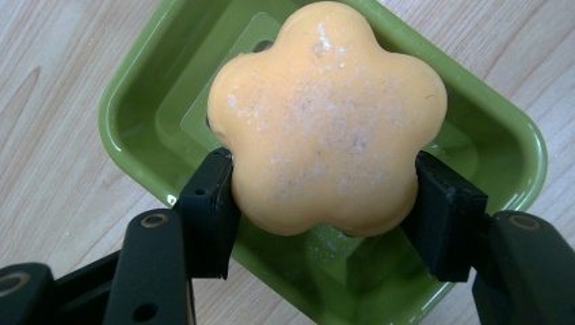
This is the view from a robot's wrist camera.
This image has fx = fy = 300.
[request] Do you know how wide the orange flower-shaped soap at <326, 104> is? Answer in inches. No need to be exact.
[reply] 2 in
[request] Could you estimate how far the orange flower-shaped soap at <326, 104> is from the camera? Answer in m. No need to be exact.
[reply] 0.07 m
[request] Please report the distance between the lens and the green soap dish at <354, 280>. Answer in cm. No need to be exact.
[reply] 11 cm
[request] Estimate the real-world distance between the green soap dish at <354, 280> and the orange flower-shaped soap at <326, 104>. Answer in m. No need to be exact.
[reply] 0.08 m
